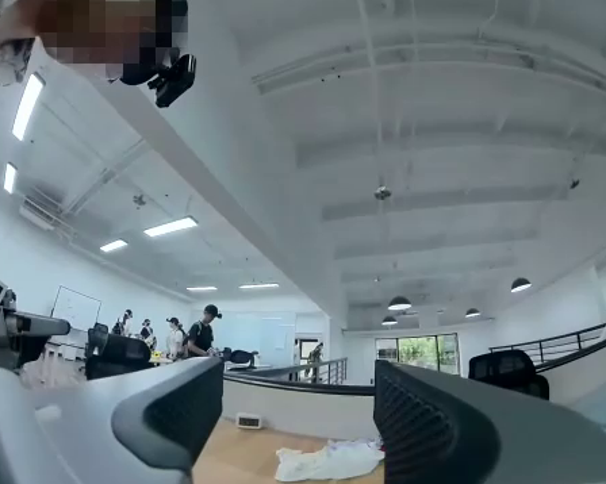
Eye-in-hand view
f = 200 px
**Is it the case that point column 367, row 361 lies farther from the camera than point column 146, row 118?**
yep

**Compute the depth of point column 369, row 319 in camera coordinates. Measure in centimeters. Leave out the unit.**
616

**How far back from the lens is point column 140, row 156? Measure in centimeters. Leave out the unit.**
252

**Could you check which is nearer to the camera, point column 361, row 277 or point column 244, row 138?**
point column 244, row 138

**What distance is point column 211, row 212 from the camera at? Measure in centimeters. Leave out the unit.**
381

